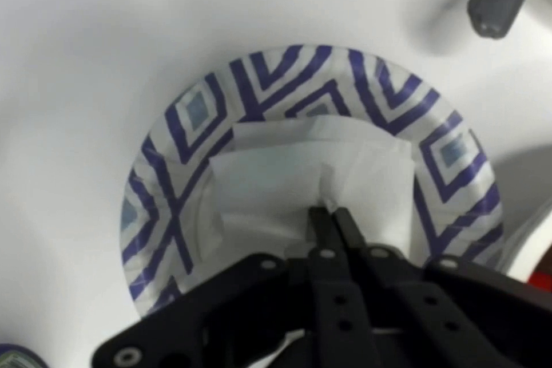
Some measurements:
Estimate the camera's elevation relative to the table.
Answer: 200 mm
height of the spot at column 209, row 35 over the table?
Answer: 0 mm
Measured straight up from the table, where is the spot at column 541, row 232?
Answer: 63 mm
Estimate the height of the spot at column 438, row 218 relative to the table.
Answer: 16 mm
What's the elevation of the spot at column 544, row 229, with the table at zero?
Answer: 63 mm
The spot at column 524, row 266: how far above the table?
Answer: 63 mm
